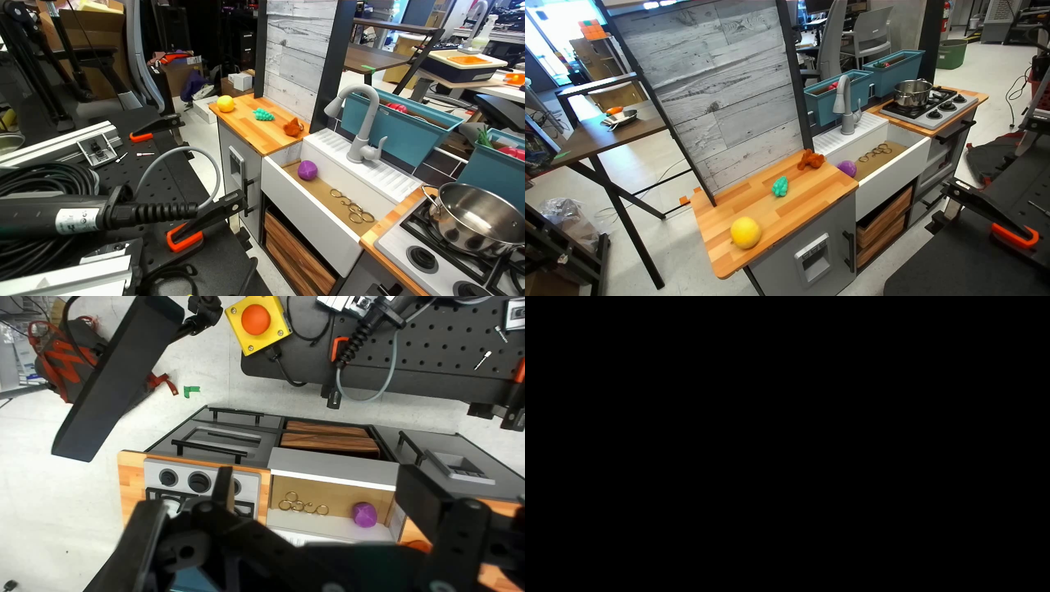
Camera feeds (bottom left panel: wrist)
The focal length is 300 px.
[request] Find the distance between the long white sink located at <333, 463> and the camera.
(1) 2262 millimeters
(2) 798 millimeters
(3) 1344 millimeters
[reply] 2
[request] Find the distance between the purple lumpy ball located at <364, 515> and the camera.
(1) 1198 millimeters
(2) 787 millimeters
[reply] 2
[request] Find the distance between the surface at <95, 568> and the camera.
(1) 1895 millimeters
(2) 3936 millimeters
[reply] 1
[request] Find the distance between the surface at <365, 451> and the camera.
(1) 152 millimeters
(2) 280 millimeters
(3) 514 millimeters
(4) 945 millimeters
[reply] 4
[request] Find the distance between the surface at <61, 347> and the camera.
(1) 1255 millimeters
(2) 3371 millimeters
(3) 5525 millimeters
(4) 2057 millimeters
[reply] 1
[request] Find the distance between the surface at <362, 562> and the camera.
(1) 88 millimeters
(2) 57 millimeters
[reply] 1
